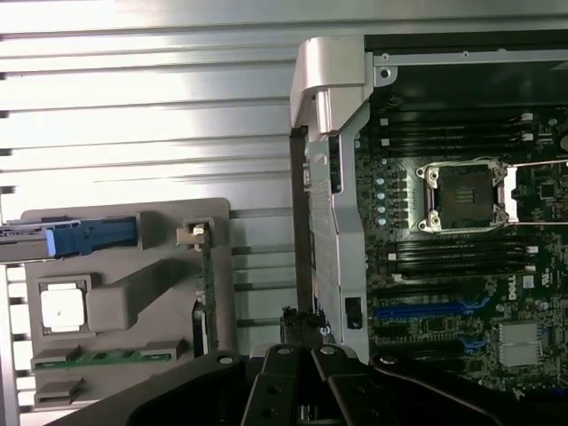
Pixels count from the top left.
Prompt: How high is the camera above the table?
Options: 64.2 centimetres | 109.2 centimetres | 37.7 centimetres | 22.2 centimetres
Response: 37.7 centimetres

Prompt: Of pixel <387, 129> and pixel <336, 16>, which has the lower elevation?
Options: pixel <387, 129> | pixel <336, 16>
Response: pixel <336, 16>

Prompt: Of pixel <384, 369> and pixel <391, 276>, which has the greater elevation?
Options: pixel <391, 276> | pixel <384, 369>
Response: pixel <384, 369>

